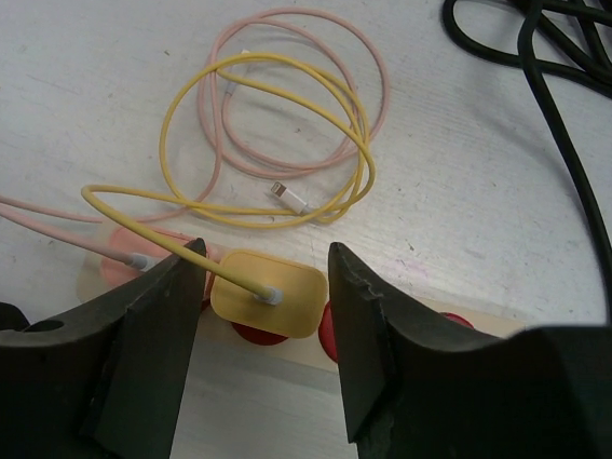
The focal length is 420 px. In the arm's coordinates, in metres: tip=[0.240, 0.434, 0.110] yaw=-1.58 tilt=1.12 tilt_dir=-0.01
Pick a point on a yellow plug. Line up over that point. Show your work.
Yellow plug: pixel (268, 292)
Where the gripper would land: (267, 257)
Gap right in the picture: about 0.000 m
Gap up in the picture: about -0.014 m
Picture right, in the arm's axes = (cos(yaw), sin(yaw)) = (cos(-1.58), sin(-1.58)) = (-0.009, -1.000)
Picture up, in the arm's axes = (-sin(yaw), cos(yaw)) = (1.000, -0.009)
Move = gap right * picture right + gap up * picture up = 0.000 * (-0.009, -1.000) + (-0.014) * (1.000, -0.009) = (-0.014, 0.000) m
Goal = tip + move = (0.240, 0.434) + (-0.014, 0.000) = (0.226, 0.434) m
Length of the move = sqrt((-0.014)^2 + 0.000^2) = 0.014 m
Lined up before the move (within 0.02 m)? 0.014 < 0.02, so yes
